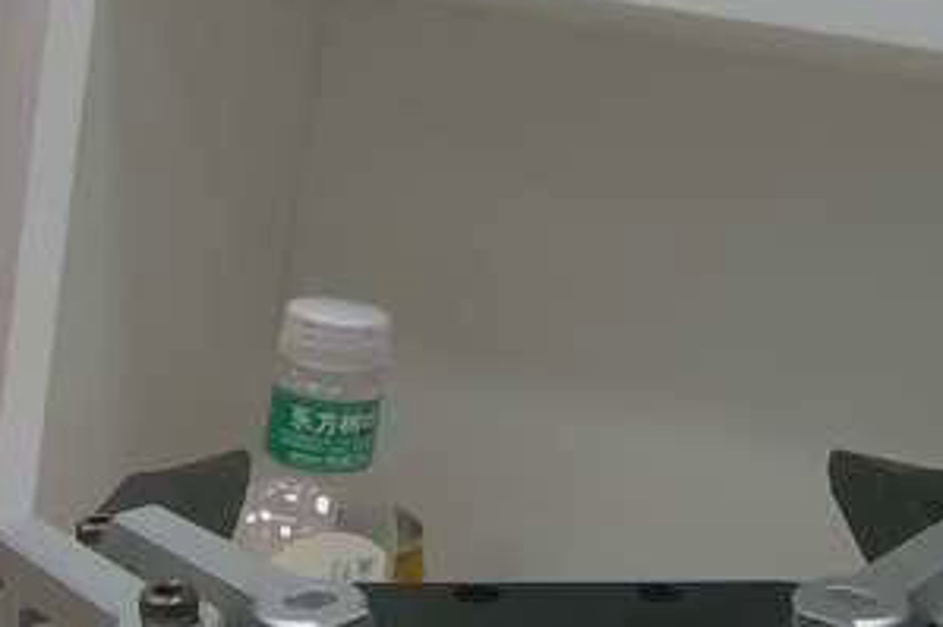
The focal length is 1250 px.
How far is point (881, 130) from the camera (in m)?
0.613
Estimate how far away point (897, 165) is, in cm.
61.2
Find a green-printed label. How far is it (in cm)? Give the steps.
Location: (316, 433)
Edges: (269, 426), (372, 440)
Span in the image = sqrt((372 - 269)^2 + (440 - 426)^2) = 104 px
Real span ≈ 3.8 cm
Distance from the camera = focal length * real span / span in the image = 1250 * 3.8 / 104 = 45.7 cm
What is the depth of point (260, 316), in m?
0.652
